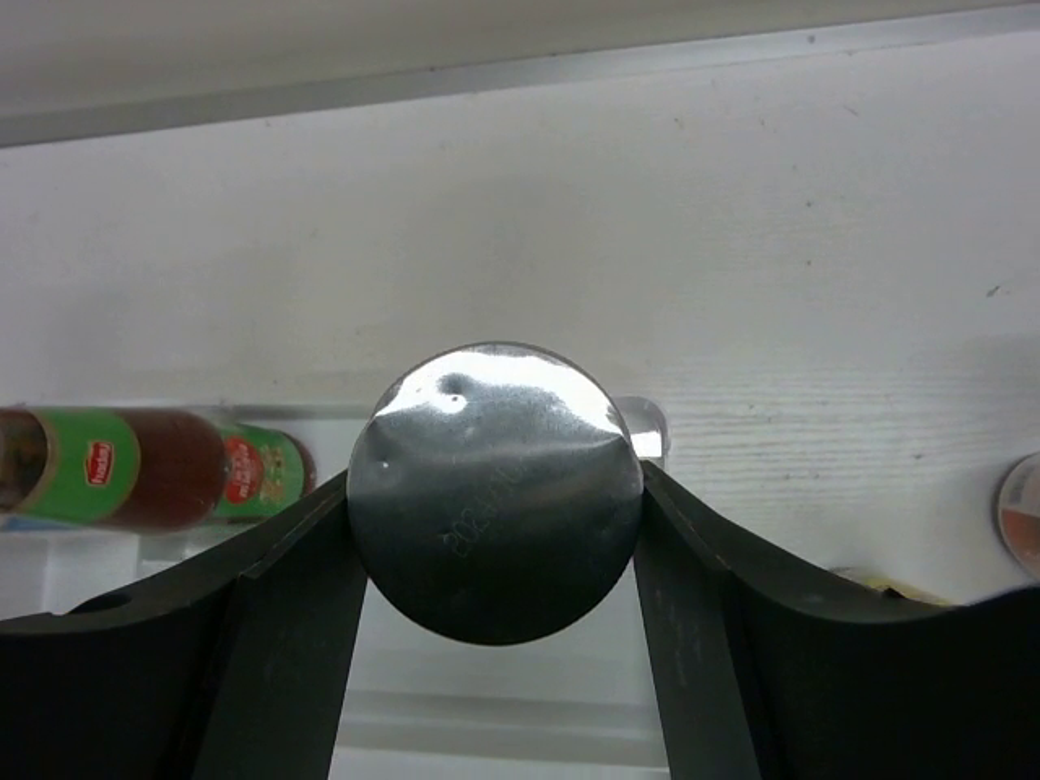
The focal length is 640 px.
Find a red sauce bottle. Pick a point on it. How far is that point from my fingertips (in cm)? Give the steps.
Where the fingertips would meet: pixel (501, 478), depth ≈ 14.9 cm
Red sauce bottle: pixel (132, 470), depth ≈ 22.0 cm
Ahead = object depth − fingertip depth = 22.0 − 14.9 = 7.1 cm
Right of the fingertips ≈ -13.1 cm
Down from the fingertips ≈ 0.7 cm
Straight-line distance = √(ahead² + right² + down²) = √(7.1² + (-13.1)² + 0.7²) = 14.9 cm
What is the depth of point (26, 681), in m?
0.05
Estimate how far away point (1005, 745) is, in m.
0.04
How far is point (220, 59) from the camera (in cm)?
40.3
